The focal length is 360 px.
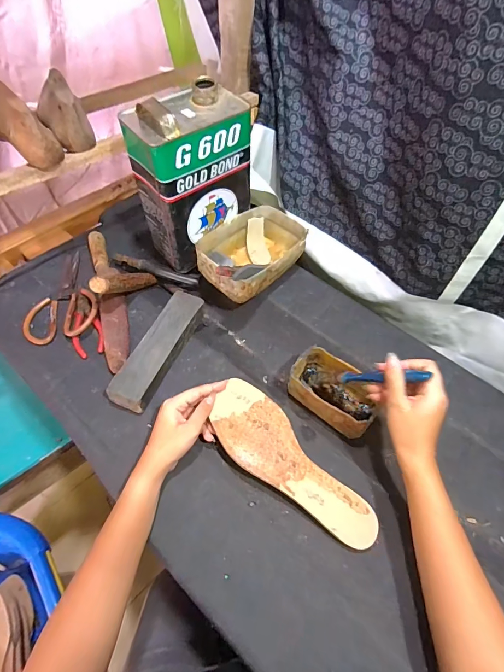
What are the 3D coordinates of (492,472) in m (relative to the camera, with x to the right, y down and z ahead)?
(0.308, 0.175, 0.468)

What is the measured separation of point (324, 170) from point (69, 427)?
664mm

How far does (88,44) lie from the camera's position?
849 millimetres

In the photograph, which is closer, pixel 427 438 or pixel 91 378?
pixel 427 438

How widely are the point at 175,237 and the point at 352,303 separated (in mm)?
311

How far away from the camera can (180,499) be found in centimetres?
42.0

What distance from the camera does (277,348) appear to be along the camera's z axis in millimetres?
593

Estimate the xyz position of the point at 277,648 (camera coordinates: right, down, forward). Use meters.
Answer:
(0.024, 0.300, 0.347)

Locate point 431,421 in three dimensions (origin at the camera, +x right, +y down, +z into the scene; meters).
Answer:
(0.188, 0.090, 0.383)

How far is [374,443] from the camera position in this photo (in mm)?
503

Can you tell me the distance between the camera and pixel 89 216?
2.352 ft

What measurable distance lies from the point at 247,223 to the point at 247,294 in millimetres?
161

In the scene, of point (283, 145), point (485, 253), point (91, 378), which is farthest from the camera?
point (283, 145)

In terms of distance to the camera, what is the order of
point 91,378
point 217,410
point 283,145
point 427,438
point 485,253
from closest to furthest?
1. point 427,438
2. point 217,410
3. point 91,378
4. point 485,253
5. point 283,145

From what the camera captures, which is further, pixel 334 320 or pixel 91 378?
pixel 334 320

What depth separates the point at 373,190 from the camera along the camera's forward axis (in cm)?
66.8

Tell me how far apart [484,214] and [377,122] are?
24.1 centimetres

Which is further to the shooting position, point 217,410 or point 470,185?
point 470,185

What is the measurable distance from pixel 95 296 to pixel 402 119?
0.564 metres

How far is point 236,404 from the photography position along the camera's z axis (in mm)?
465

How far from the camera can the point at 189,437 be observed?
42.0 cm

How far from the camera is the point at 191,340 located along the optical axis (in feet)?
1.848

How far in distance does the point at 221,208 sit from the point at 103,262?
22.5cm
